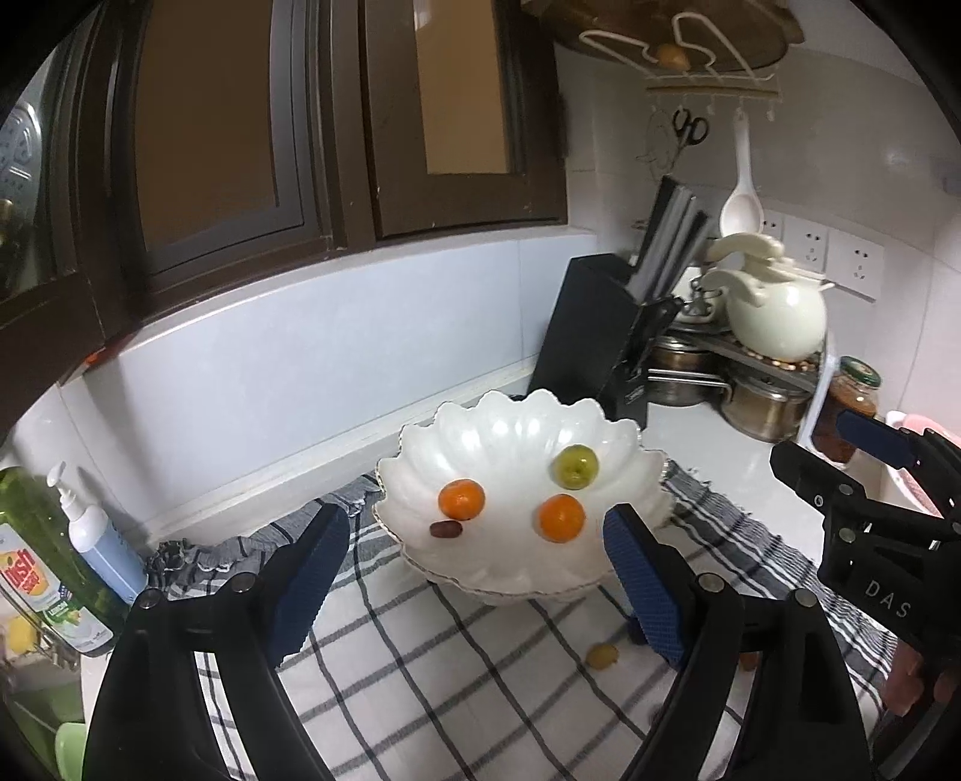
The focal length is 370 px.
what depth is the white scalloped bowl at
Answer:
18.0 inches
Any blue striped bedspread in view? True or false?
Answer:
false
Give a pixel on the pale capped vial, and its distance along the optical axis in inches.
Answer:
This photo doesn't show any pale capped vial.
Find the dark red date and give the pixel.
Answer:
(x=444, y=529)
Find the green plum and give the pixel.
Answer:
(x=575, y=467)
